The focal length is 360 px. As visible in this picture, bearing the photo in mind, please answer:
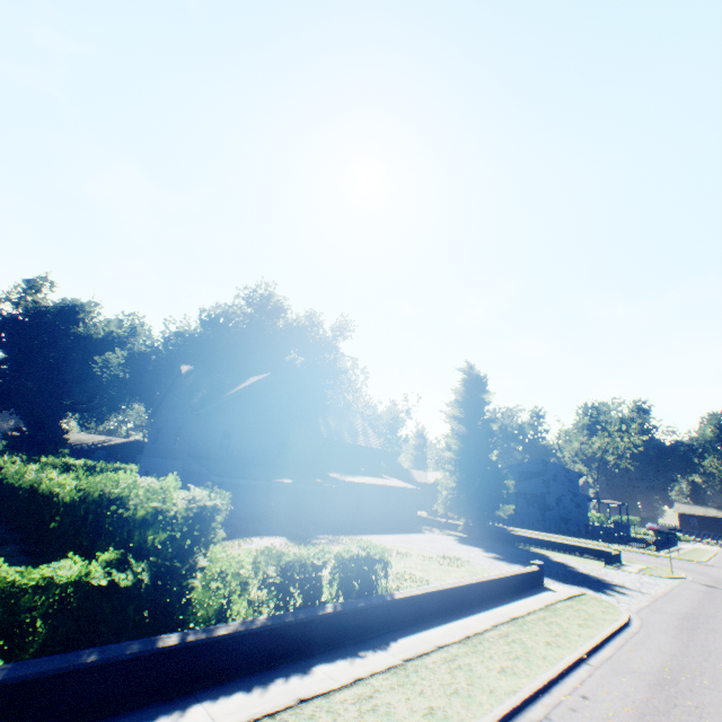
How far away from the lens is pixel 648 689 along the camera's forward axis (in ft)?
25.6

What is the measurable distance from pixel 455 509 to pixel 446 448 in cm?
4818

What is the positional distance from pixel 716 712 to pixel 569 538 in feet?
120

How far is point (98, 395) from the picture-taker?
65.2m

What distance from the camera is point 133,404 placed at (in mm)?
65438

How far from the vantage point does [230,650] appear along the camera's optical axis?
6488 mm

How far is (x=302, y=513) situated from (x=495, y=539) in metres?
16.7

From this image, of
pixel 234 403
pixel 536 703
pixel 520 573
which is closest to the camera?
pixel 536 703

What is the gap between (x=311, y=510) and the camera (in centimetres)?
2919

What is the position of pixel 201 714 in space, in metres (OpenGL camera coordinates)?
(-2.35, -5.20, -5.31)

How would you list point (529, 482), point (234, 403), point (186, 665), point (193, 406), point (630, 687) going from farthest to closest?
point (529, 482)
point (234, 403)
point (193, 406)
point (630, 687)
point (186, 665)

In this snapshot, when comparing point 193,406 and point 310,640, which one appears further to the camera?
point 193,406

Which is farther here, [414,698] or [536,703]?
[536,703]

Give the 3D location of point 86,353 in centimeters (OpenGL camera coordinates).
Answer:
(-4197, 112, -5516)

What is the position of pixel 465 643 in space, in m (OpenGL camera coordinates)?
(2.55, -6.92, -8.84)

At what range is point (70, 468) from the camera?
133ft

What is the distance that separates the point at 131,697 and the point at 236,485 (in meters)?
23.1

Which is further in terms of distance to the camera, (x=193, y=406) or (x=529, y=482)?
(x=529, y=482)

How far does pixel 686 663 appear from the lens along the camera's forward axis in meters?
9.41

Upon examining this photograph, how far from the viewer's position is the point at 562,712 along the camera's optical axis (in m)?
6.62

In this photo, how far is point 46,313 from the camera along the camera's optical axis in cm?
5422

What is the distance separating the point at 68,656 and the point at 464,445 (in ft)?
104

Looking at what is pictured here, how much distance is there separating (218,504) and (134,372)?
142ft
